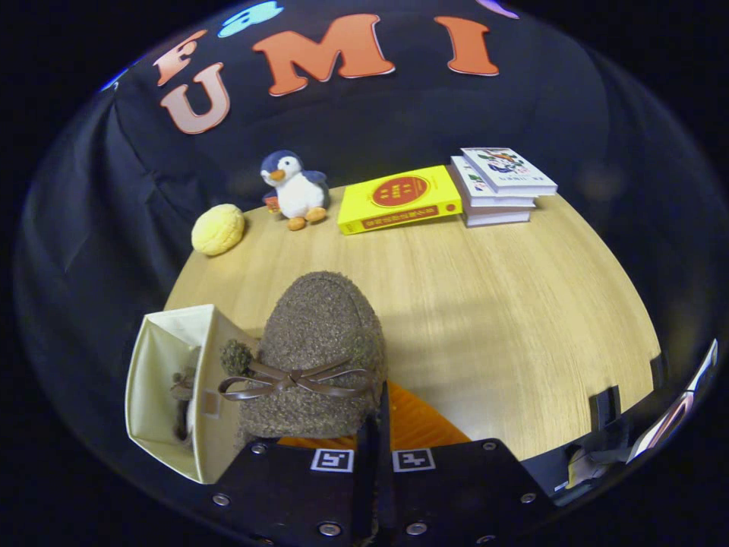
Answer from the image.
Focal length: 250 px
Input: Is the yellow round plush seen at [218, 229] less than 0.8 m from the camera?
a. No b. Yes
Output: b
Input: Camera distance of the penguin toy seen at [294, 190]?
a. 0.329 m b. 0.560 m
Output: b
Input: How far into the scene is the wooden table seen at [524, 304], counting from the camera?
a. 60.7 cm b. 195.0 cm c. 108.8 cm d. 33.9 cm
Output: d
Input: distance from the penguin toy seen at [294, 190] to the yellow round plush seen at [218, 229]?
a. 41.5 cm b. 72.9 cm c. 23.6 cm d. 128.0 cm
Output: c
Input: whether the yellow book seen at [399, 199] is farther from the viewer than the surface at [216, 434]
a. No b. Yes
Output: b
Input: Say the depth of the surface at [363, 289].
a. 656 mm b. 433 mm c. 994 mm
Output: b
